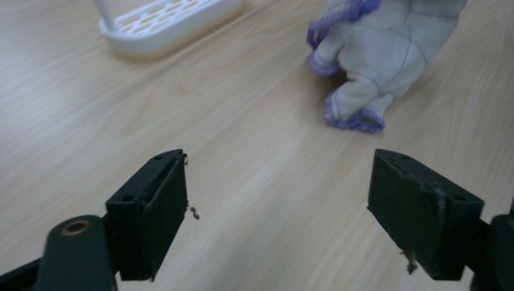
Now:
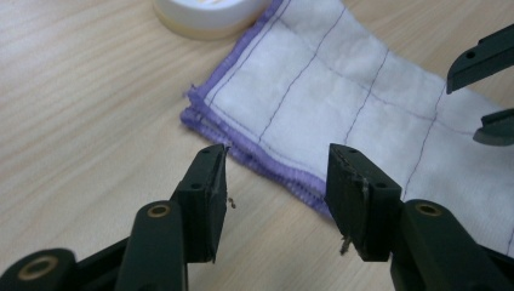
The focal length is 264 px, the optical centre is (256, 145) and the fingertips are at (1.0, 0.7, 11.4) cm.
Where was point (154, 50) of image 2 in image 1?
[107, 72]
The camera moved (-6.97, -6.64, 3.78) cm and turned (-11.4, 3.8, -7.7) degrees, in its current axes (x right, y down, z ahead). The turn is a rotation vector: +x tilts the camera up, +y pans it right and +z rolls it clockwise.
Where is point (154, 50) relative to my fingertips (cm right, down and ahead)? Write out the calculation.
In image 1: (107, 72)
Lens distortion: small
Without the rotation = (107, 72) rotated by (11.4, -3.8, 7.7) degrees = (85, -17)
Shift in x = 85 − 154 = -69 px
Pixels from centre = 85 − 256 = -171 px
Depth = (focal length × move right − pixels from centre × move ahead) ÷ shift = (264 × (-6.97) − (-171) × 3.78) ÷ (-69) = (-1840.08 − (-646.38)) ÷ (-69) = -1193.7 ÷ (-69) = 17.3 cm
Right of the camera = (x − centre x) × depth ÷ focal length = (154 − 256) × 17.3 ÷ 264 = -6.7 cm
Down from the camera = (y − centre y) × depth ÷ focal length = (50 − 145) × 17.3 ÷ 264 = -6.2 cm
From the fingertips = (right, down, depth) − fingertips = (-6.7, -6.2, 17.3) − (1.0, 0.7, 11.4) = (-7.7, -6.9, 5.9) cm
Between the fingers? no
